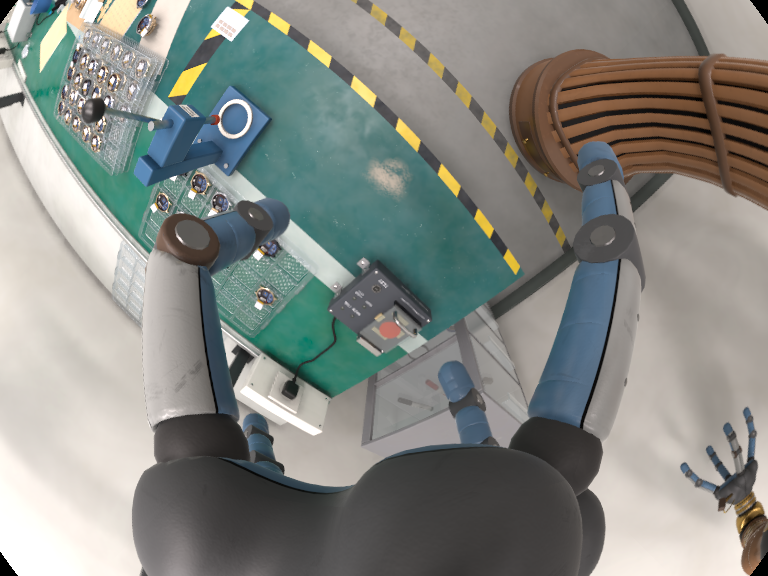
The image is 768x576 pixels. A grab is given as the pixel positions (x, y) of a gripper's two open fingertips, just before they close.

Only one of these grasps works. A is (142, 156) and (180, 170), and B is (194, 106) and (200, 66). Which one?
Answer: A

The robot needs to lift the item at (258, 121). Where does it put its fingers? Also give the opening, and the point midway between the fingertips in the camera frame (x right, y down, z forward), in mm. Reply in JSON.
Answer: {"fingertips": [[146, 142], [173, 181]], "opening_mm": 81, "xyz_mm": [-310, -174, 272]}

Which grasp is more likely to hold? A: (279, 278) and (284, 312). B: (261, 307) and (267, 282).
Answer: B

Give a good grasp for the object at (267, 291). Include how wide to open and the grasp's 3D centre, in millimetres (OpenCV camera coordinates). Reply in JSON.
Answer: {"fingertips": [[251, 301], [282, 292]], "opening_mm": 90, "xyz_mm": [-260, 20, 583]}

